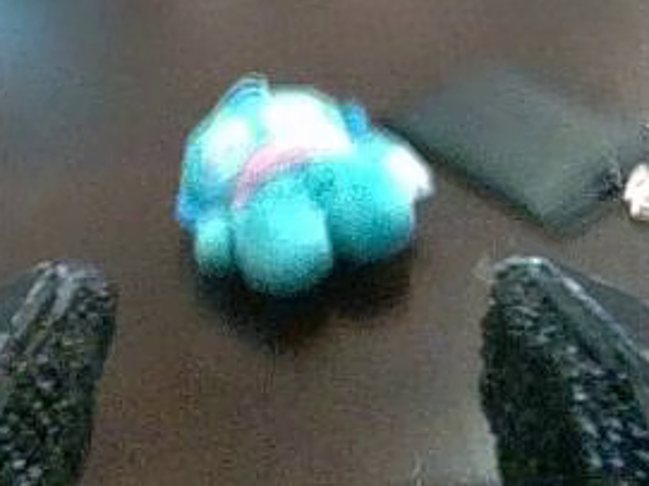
Need the farther of point (508,49) and point (187,226) from the camera.
A) point (508,49)
B) point (187,226)
A

In this picture, how far from the camera is point (32,405)?
A) 5.0 cm
B) 8.3 cm
B

How far from point (187,226) is point (305,281)?
A) 12.1 cm
B) 5.9 cm
B

